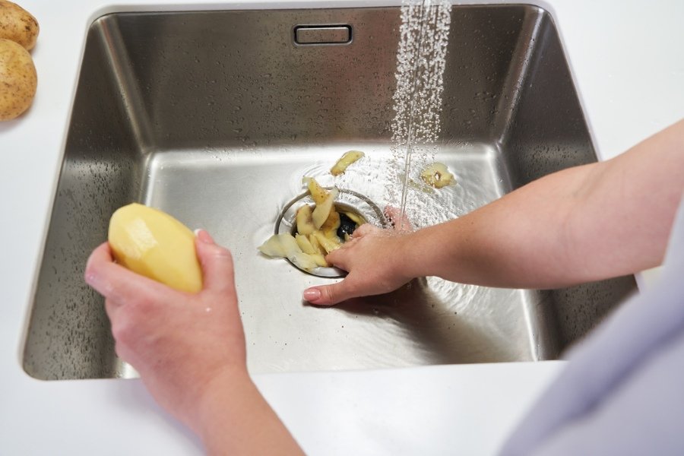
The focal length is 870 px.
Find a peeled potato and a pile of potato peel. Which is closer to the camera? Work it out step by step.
Peeled potato: pixel (155, 246), depth ≈ 60.8 cm
Pile of potato peel: pixel (312, 230), depth ≈ 90.2 cm
Comparison: 60.8 < 90.2
Closer to the camera: peeled potato
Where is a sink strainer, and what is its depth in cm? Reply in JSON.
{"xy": [340, 204], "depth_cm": 92.6}
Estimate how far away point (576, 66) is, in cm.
80.8
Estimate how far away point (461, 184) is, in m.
0.942
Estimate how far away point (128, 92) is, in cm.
89.1
